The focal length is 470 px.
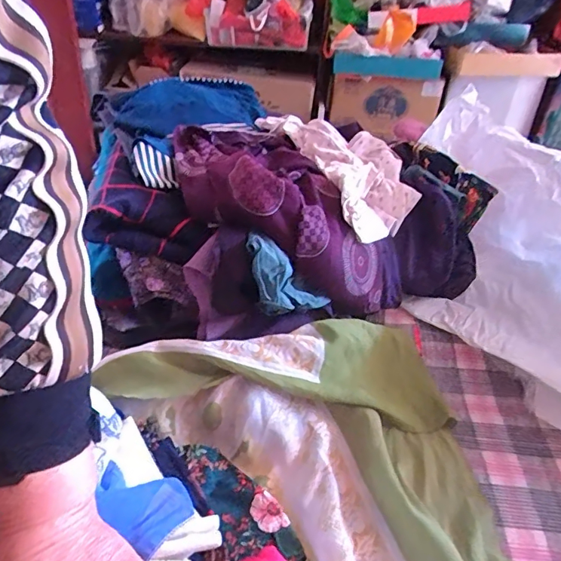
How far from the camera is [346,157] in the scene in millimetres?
708

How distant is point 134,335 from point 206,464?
216mm

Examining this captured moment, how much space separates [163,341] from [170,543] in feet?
0.777

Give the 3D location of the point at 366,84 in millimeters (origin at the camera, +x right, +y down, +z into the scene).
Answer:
(288, -662, 1587)

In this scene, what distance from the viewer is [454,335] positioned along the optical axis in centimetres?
63.9

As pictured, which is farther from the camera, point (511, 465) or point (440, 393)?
point (440, 393)

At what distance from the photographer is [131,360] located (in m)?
0.527

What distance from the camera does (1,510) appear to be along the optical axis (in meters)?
0.294

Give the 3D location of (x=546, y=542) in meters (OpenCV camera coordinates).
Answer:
(0.246, 0.242, 0.436)

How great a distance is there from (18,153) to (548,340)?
597mm

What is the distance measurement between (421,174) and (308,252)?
27.3 cm

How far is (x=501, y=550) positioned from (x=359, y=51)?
4.930 feet

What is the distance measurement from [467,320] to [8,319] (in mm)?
557

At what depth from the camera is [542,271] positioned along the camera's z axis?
2.126 ft

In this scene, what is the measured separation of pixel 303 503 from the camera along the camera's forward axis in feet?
1.495

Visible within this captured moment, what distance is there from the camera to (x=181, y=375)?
52.2 centimetres

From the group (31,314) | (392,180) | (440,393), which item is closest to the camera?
(31,314)

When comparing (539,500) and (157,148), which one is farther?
(157,148)

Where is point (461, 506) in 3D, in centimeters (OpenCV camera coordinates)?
(17.6, 21.9, 45.7)

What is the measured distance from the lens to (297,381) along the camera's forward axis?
51.7 cm

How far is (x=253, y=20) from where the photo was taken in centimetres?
153.0

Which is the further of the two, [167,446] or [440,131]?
[440,131]

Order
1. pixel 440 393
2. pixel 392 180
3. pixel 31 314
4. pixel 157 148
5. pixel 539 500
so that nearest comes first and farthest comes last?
pixel 31 314 → pixel 539 500 → pixel 440 393 → pixel 157 148 → pixel 392 180
